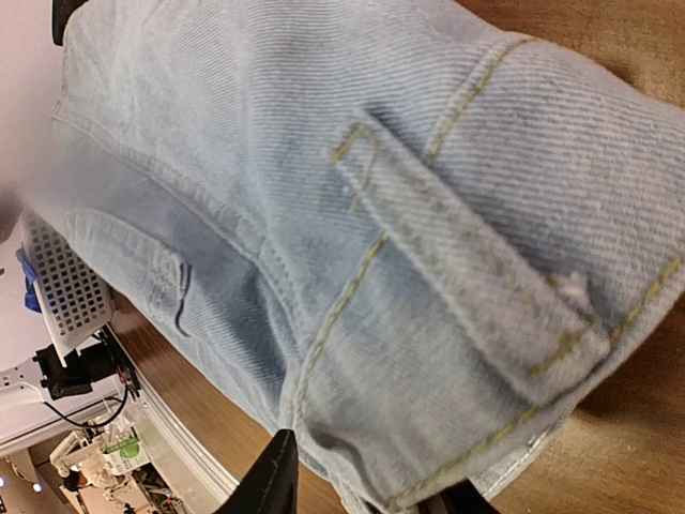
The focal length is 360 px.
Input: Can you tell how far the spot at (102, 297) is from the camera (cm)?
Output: Around 41.7 centimeters.
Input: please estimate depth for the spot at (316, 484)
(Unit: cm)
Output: Around 19.6 centimeters.
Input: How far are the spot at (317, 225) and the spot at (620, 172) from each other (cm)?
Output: Around 7.2 centimeters.
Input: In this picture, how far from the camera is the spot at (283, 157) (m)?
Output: Around 0.095 meters.
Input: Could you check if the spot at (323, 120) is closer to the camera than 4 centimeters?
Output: No.
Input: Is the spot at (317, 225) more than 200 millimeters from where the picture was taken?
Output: No.
